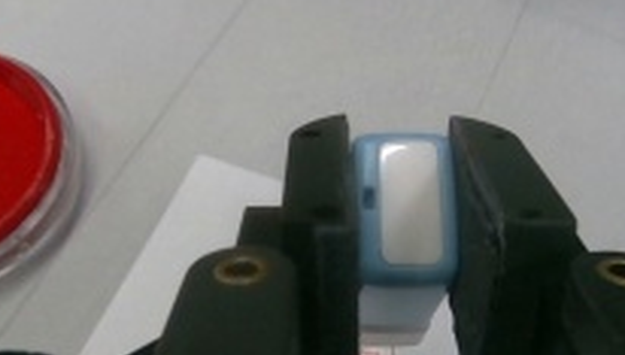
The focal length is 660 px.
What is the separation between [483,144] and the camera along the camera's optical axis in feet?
0.345

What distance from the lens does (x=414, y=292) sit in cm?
10.3

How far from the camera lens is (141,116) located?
0.709ft

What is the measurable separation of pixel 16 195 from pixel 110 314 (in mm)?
42

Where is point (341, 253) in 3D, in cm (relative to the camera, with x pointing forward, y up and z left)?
(8.7, -1.0, -0.4)

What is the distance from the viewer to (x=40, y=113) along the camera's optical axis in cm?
19.9

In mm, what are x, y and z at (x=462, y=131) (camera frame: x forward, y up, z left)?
(110, 7, -25)

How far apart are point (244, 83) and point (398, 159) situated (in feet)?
0.408

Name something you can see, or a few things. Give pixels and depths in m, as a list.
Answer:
- small blue-and-white stamp (405,207): 0.104 m

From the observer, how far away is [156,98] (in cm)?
22.0

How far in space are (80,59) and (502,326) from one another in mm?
185

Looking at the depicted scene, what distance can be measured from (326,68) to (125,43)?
6.8 cm

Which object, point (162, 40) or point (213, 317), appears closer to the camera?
point (213, 317)

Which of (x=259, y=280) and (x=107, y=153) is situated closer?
(x=259, y=280)

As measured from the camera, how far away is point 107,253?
190 millimetres

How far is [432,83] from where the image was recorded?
8.88 inches

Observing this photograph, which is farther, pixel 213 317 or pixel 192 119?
pixel 192 119

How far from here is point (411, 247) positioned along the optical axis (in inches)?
3.99
